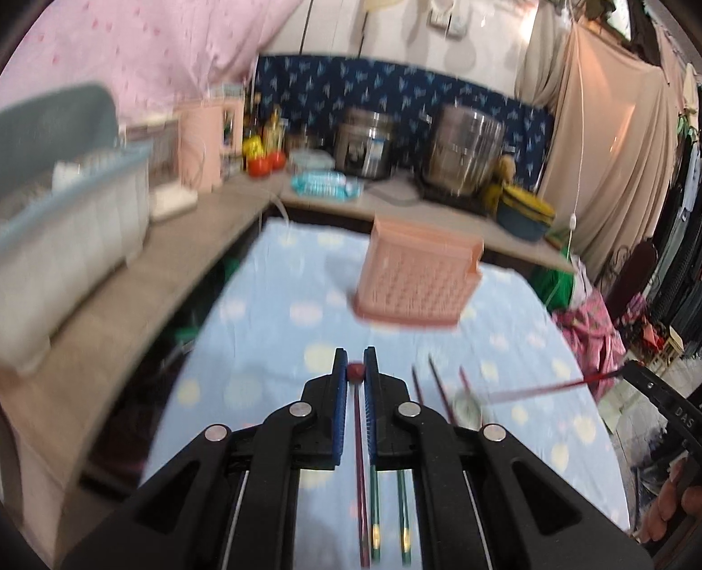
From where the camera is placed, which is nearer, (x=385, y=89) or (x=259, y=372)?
(x=259, y=372)

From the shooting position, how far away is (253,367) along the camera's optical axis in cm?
32.1

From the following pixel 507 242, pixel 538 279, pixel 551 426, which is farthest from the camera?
pixel 538 279

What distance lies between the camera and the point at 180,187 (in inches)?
21.59

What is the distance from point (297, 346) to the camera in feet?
1.188

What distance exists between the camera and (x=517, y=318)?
0.515 metres

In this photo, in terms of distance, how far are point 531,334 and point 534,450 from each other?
0.883 ft

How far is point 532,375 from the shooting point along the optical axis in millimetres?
386

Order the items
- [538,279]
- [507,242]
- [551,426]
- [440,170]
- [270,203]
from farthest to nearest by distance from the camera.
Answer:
[538,279], [440,170], [507,242], [270,203], [551,426]

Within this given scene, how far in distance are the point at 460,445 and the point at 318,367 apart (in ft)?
0.977

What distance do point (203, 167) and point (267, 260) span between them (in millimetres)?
353

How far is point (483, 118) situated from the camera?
73.6 centimetres

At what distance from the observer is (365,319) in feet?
1.405

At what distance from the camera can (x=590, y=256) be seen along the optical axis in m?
1.081

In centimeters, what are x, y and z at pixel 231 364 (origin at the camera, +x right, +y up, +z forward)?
(-15.1, -10.1, 31.7)

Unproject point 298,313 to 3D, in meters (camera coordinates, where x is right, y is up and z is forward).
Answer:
(-0.078, -0.044, 0.410)

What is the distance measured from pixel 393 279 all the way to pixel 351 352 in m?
0.117

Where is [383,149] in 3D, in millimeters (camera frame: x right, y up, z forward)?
(120, 501, 932)

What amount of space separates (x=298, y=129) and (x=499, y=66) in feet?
3.551

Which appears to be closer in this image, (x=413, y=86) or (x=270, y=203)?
(x=270, y=203)

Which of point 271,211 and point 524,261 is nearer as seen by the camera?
point 271,211

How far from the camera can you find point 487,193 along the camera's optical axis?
1036 mm

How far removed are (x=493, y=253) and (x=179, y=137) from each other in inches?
40.97
